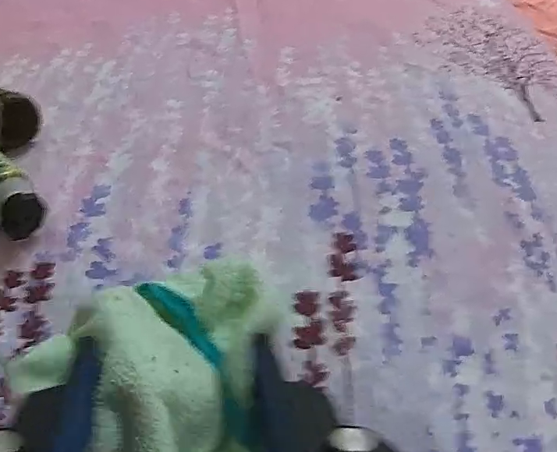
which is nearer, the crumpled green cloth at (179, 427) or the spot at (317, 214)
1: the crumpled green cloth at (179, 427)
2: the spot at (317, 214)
1
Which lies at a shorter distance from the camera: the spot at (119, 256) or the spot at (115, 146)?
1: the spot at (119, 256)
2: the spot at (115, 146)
1
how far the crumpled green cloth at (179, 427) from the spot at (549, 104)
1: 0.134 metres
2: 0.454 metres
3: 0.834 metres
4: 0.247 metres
4
